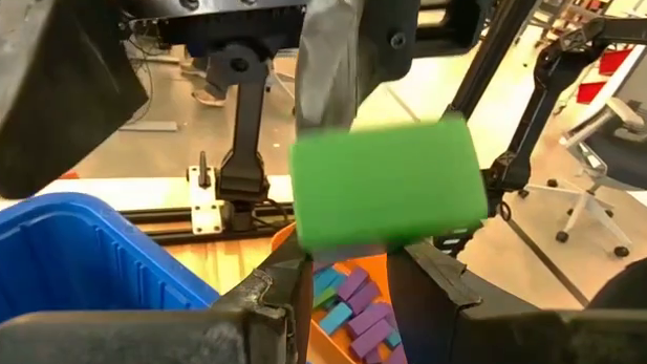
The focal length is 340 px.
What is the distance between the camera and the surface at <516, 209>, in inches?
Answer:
92.5 inches.
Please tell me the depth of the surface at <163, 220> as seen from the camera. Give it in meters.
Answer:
0.622 meters.
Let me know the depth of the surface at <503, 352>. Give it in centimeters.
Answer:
4.7 centimeters.
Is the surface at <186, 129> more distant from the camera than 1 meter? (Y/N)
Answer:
Y.
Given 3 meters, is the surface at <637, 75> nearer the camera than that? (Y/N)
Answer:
Y.
